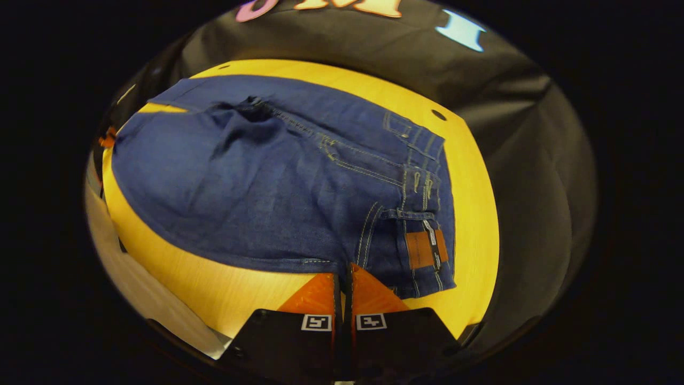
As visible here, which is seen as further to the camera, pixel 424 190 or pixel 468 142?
pixel 468 142

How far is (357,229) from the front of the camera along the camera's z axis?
0.534 feet

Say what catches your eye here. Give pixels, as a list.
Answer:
- waistband (427,214)

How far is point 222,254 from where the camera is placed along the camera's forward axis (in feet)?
0.395

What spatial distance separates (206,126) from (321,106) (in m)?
0.180

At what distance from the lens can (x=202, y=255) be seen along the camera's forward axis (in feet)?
0.372

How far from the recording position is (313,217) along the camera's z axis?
158 millimetres

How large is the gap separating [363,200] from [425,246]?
9.1 centimetres

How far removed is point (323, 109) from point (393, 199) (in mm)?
185

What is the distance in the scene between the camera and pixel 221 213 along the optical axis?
0.136 meters

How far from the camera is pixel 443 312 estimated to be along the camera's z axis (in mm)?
140

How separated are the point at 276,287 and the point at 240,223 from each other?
7.2 cm

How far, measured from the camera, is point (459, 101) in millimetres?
433

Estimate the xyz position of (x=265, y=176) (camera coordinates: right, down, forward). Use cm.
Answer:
(-7.8, -2.4, 16.5)

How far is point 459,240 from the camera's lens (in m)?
0.195

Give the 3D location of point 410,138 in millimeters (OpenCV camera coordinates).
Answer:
(114, -111, 263)

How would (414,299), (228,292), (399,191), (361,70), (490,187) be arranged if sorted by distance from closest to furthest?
(228,292) < (414,299) < (399,191) < (490,187) < (361,70)

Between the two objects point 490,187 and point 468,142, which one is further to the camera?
point 468,142
